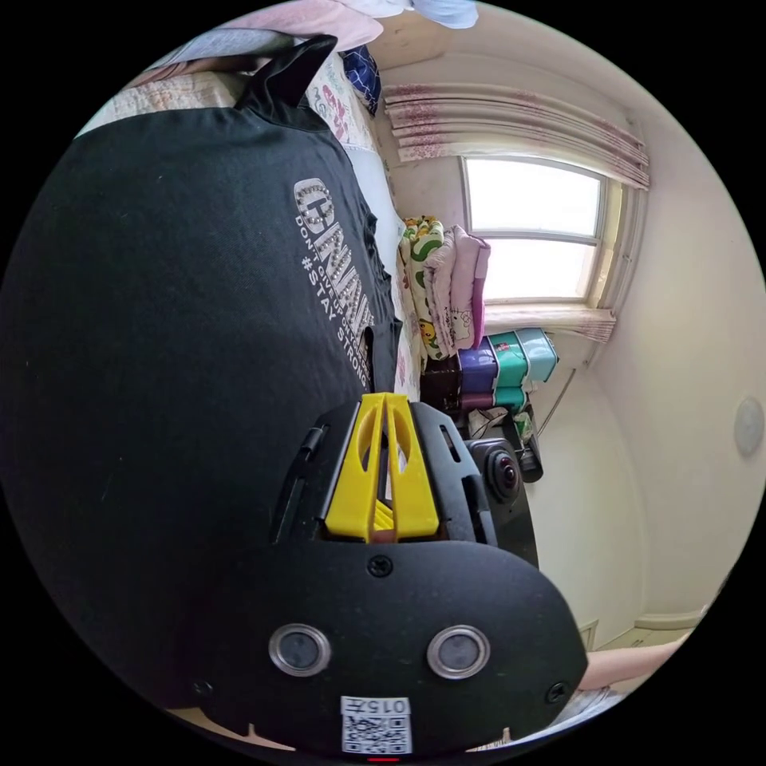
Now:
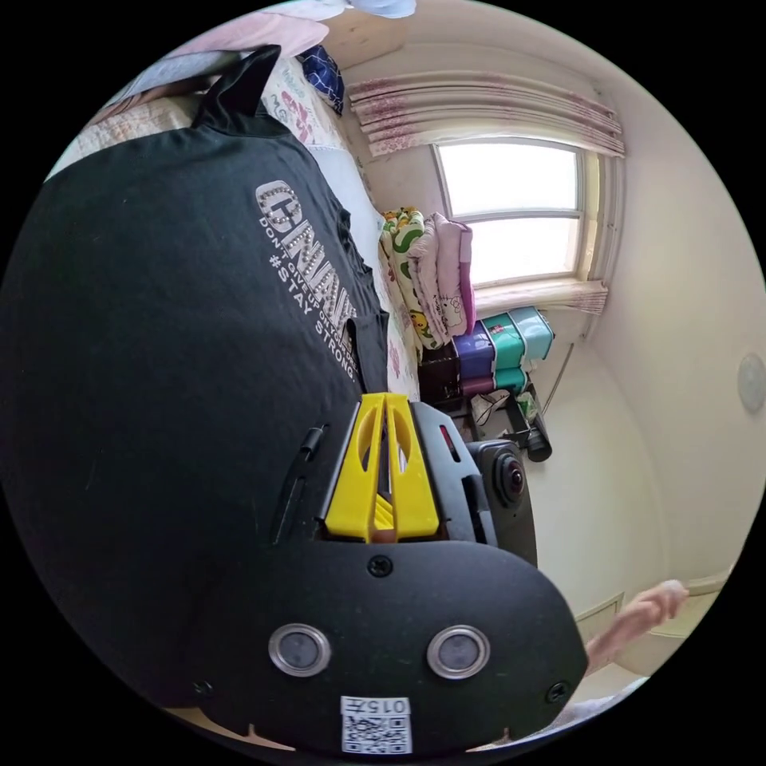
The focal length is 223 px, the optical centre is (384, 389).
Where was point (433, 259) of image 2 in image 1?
[449, 271]
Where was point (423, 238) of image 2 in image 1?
[441, 249]
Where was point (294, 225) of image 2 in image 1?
[326, 226]
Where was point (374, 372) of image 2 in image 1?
[384, 380]
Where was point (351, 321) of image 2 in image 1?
[369, 329]
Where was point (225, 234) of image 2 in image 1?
[262, 230]
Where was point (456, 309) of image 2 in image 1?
[465, 324]
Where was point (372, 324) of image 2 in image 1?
[386, 332]
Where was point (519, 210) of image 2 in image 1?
[538, 231]
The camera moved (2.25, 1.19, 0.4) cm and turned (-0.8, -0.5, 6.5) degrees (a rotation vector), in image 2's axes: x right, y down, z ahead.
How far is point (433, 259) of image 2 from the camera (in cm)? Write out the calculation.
Same point in image 1: (449, 271)
Lens distortion: too large to triangulate
Estimated depth ≈ 114.3 cm
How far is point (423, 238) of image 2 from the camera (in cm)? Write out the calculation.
Same point in image 1: (441, 249)
Lens distortion: too large to triangulate
Estimated depth ≈ 105.8 cm
